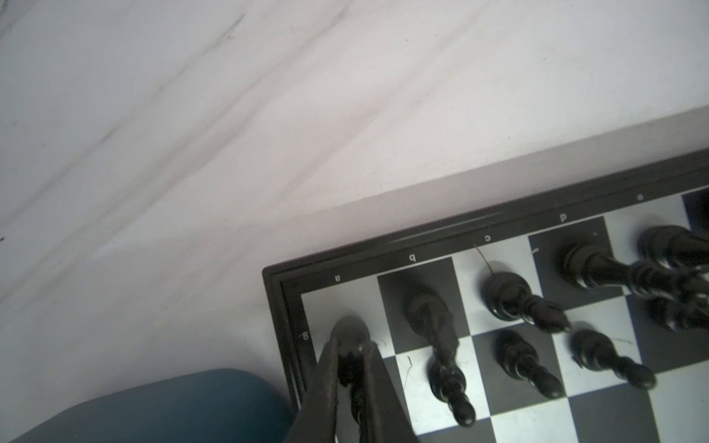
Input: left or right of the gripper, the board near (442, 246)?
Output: Relative to the end effector, the board near (442, 246) falls on the right.
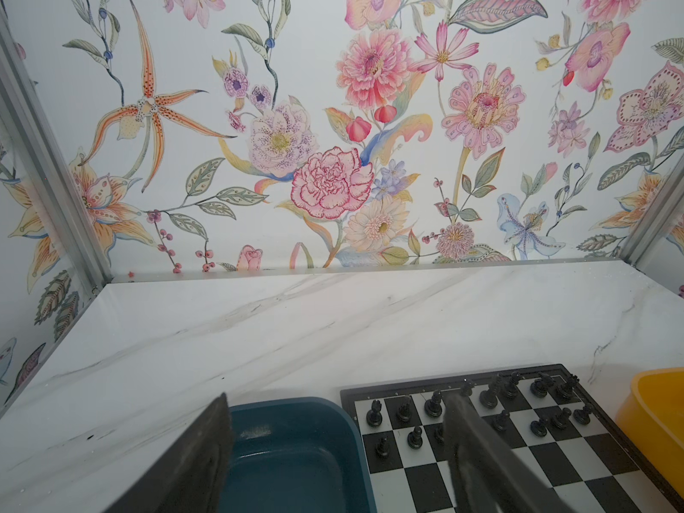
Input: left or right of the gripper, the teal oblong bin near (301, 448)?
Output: Relative to the end effector, the teal oblong bin near (301, 448) falls on the left.
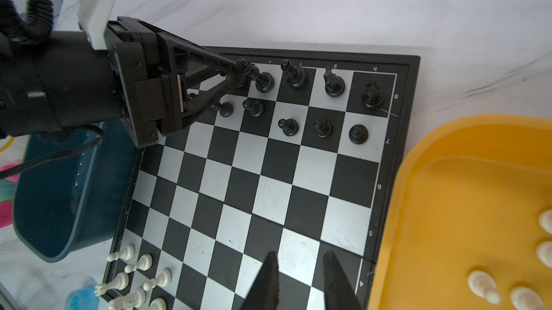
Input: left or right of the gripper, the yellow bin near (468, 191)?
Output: Relative to the end effector, the yellow bin near (468, 191) falls on the right.
